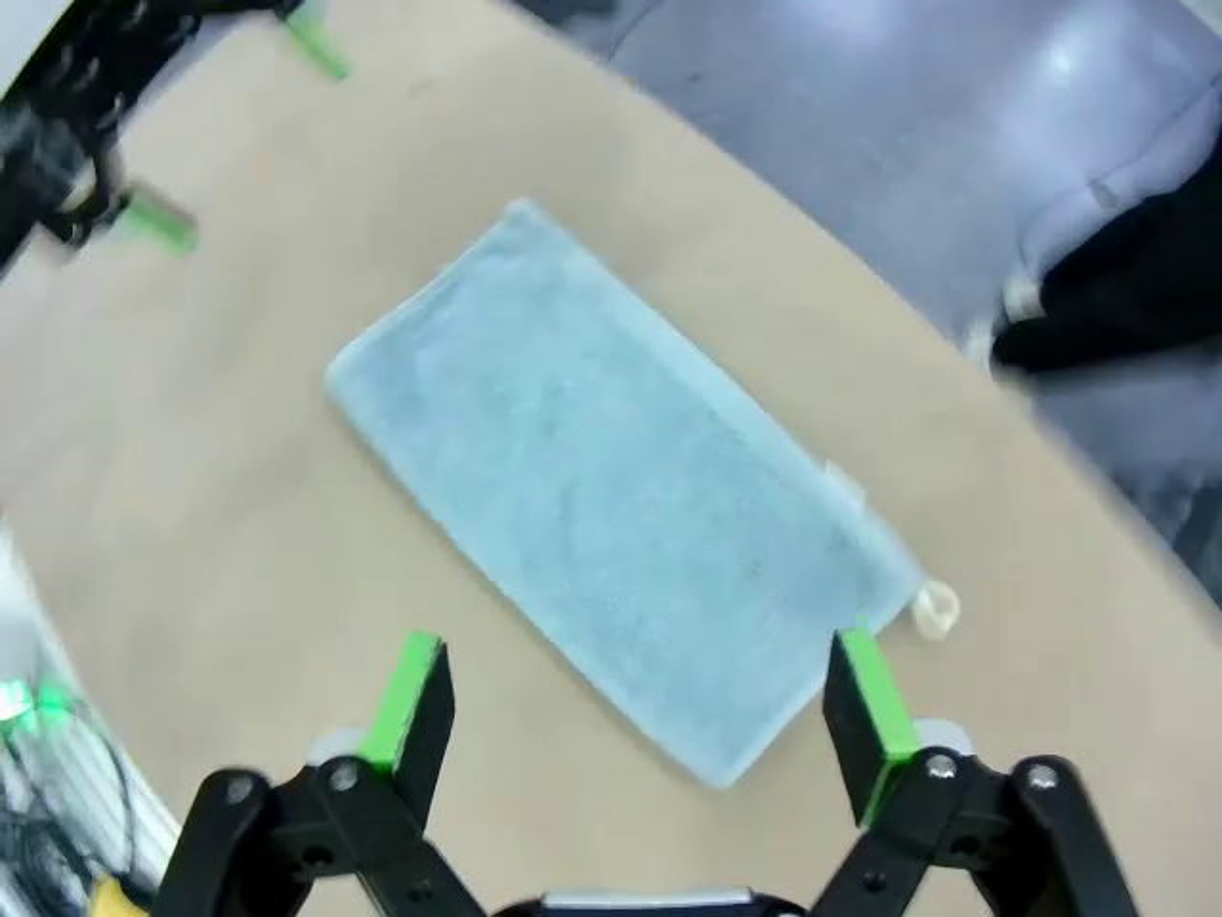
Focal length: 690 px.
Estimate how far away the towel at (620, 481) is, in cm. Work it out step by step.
True size ~ 17.8 cm
Endpoints: (509, 596), (725, 375)
Size in the image = sqrt((725 - 509)**2 + (596 - 375)**2) = 309 px
Distance = focal length * true size / size in the image = 690 * 17.8 / 309 = 39.7 cm
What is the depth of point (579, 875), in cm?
35.3
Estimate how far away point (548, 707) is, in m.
0.373
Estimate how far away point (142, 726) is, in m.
0.383
